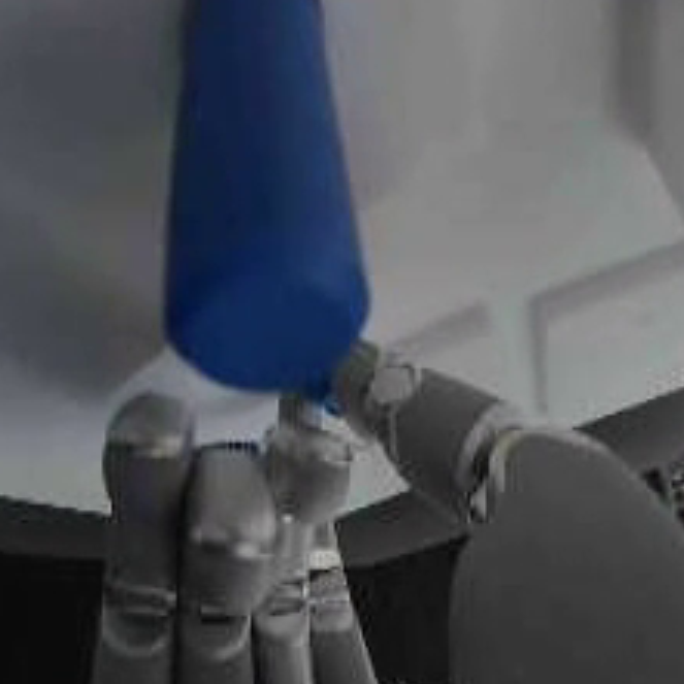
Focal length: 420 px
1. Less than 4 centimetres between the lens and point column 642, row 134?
no
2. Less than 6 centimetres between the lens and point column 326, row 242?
yes
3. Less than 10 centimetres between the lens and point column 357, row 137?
yes
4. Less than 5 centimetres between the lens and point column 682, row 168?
no
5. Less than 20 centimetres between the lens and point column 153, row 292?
yes
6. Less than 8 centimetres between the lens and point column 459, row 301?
no
